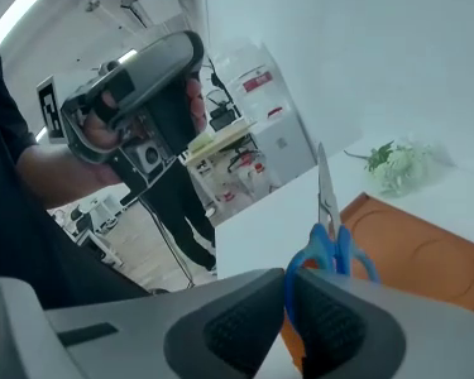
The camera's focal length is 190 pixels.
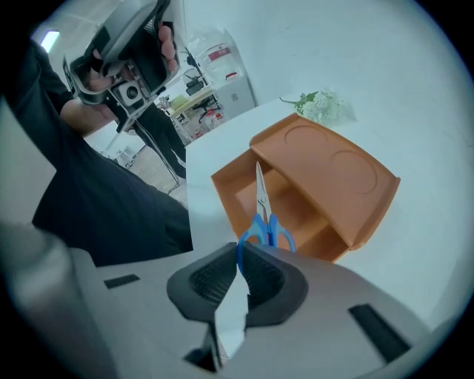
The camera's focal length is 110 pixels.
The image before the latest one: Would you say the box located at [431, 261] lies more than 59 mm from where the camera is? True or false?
true
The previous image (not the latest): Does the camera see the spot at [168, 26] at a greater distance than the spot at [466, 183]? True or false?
true
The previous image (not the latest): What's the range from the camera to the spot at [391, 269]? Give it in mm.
~176 mm
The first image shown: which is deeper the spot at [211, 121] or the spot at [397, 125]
the spot at [211, 121]
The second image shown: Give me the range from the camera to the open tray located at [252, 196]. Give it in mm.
~234 mm
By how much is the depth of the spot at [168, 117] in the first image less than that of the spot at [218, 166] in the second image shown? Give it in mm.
136 mm
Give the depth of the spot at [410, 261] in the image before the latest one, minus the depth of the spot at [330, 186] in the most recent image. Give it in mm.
33 mm
